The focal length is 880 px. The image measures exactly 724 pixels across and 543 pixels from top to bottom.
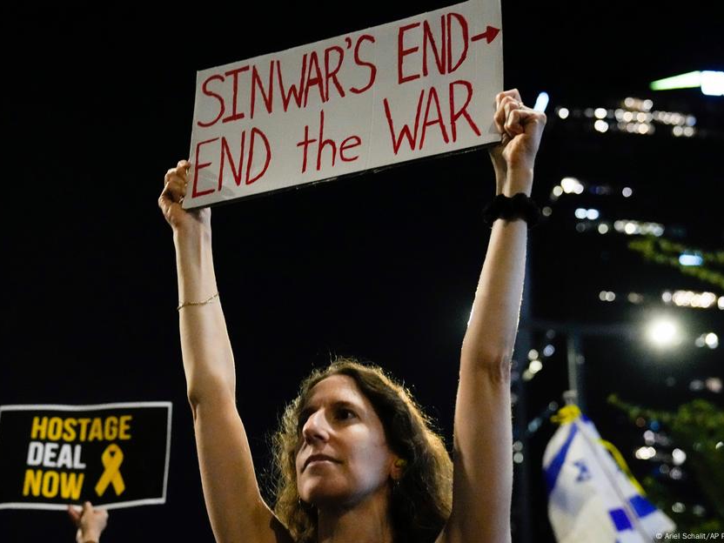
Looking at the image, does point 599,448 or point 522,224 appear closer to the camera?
point 522,224

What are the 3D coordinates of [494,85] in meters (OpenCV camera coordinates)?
(0.42, -0.59, 2.81)

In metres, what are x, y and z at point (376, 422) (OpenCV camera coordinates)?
(0.05, 0.49, 2.83)

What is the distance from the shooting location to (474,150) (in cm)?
274

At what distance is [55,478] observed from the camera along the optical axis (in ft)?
19.4

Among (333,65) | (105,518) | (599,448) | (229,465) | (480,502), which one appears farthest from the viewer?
(599,448)

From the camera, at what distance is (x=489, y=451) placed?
7.44ft

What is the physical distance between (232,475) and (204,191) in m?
1.03

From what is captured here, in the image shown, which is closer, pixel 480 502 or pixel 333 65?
pixel 480 502

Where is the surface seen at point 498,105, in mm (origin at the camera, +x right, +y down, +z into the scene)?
(419, -511, 2725)

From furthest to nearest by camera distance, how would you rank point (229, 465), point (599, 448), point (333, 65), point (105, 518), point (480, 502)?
point (599, 448) → point (105, 518) → point (333, 65) → point (229, 465) → point (480, 502)

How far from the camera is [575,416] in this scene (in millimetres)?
7388

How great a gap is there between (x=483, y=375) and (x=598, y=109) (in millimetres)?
69849

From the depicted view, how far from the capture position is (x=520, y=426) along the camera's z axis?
1717cm

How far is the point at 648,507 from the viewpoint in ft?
21.5

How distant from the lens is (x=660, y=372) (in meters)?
62.3

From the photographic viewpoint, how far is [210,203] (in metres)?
3.08

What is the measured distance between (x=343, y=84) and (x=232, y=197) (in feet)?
1.85

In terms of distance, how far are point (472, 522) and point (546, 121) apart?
128cm

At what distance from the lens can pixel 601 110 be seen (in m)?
68.4

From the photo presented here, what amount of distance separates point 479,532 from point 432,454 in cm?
70

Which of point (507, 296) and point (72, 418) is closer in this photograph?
point (507, 296)

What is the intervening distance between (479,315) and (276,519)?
93 centimetres
